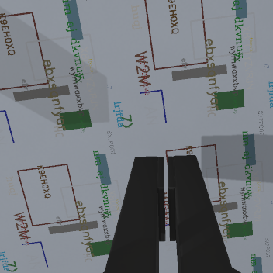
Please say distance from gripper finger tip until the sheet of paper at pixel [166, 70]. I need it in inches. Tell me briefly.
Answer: The distance from the fingertips to the sheet of paper at pixel [166, 70] is 1.3 inches.
